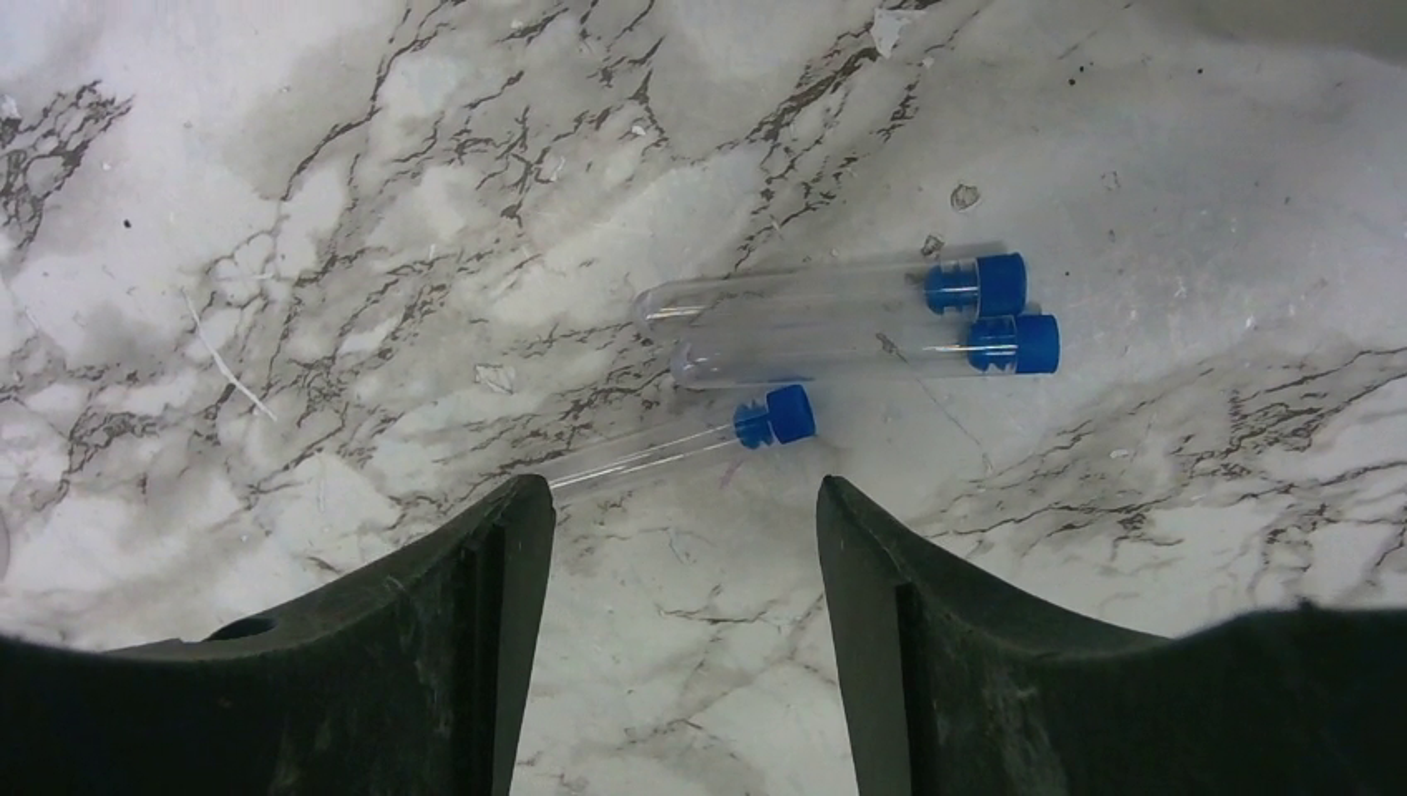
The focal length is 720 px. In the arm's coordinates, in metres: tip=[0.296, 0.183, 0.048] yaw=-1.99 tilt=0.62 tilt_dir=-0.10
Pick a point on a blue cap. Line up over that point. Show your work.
Blue cap: at (778, 422)
Where the gripper would land: (717, 439)
Gap right in the image ~ 0.017 m
Gap up in the image ~ 0.009 m
Image right, in the arm's axes = (cos(yaw), sin(yaw)) = (cos(-1.99), sin(-1.99)) = (-0.407, -0.913)
Image up, in the arm's axes = (-sin(yaw), cos(yaw)) = (0.913, -0.407)
Move = gap right * image right + gap up * image up = 0.017 * (-0.407, -0.913) + 0.009 * (0.913, -0.407) = (0.001, -0.019) m
Target = tip + move = (0.296, 0.183) + (0.001, -0.019) = (0.297, 0.164) m
Distance to move = sqrt(0.001**2 + (-0.019)**2) = 0.019 m
Lined up before the move (within 0.02 m)? 0.019 < 0.02, so yes
